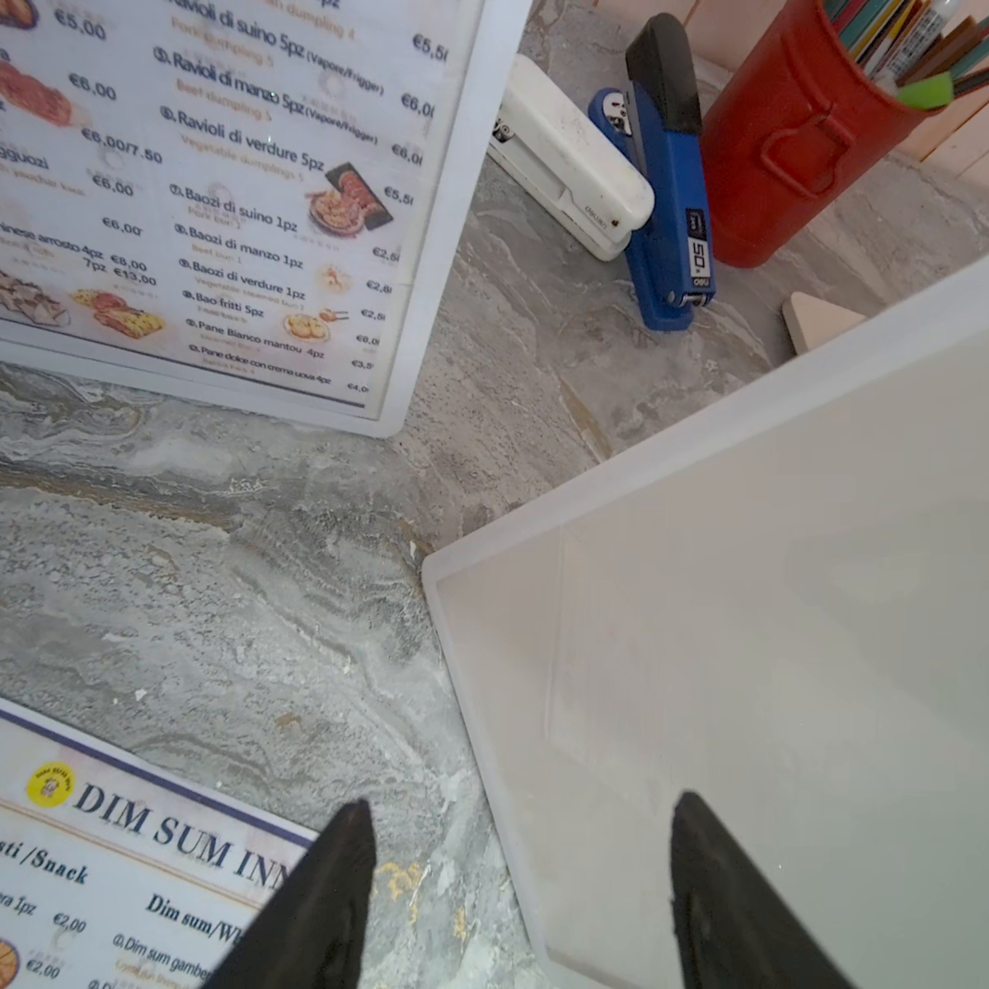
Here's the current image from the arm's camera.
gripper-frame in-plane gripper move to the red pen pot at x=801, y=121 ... Right by 5.5 in / up by 4.9 in.
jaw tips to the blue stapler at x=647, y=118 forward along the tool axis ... 11.8 in.
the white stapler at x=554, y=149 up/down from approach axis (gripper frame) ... Up by 4.4 in.
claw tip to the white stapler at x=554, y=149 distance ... 11.5 in.
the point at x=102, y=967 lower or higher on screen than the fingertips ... Lower.
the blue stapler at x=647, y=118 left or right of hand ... Right.
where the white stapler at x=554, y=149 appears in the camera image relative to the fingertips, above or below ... Above.
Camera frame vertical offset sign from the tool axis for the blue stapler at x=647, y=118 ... Up.
